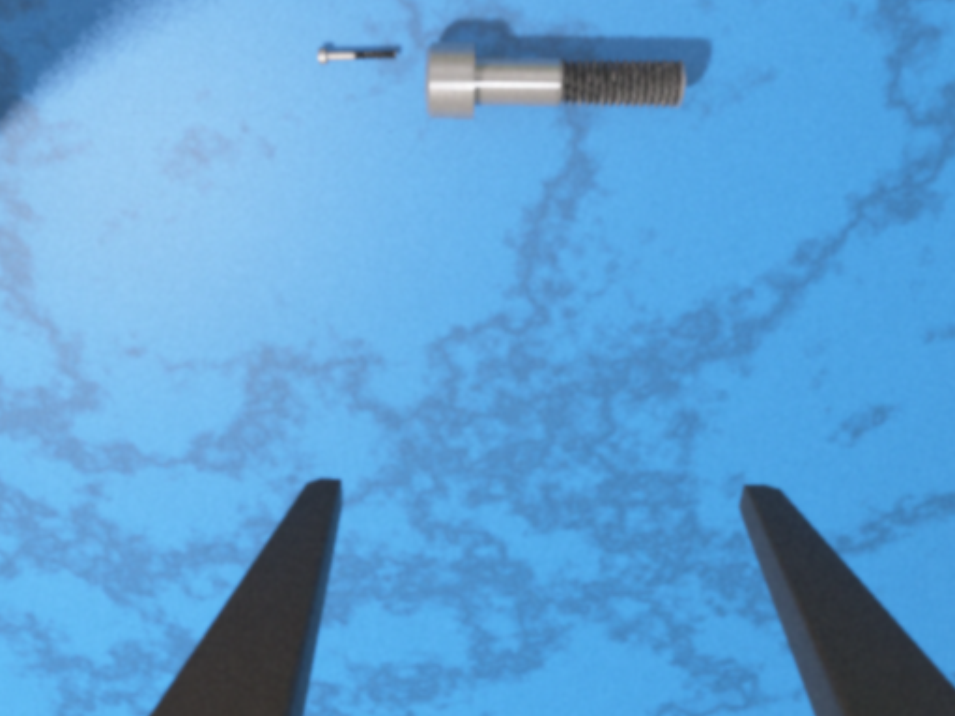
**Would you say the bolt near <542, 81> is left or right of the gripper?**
right

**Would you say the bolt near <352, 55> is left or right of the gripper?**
left

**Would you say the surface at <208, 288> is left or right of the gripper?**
left

